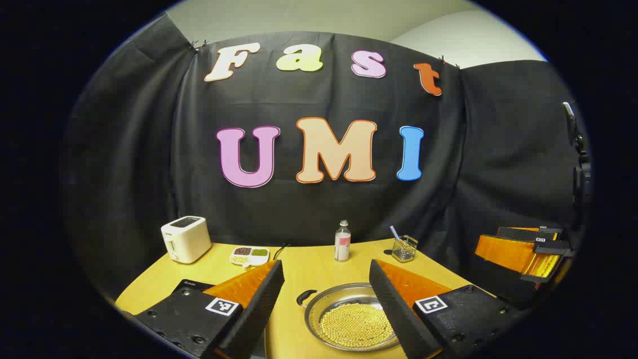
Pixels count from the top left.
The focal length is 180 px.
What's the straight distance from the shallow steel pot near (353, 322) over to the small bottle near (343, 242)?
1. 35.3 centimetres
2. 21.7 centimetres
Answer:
1
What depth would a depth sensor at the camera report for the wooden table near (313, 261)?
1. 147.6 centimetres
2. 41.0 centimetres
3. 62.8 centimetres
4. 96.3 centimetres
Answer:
3
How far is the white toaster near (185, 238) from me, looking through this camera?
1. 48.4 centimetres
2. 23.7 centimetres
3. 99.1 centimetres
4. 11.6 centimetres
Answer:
1
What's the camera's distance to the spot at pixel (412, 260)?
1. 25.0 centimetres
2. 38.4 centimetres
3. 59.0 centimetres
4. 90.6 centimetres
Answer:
3
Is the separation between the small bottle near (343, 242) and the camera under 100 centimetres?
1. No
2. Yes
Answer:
2
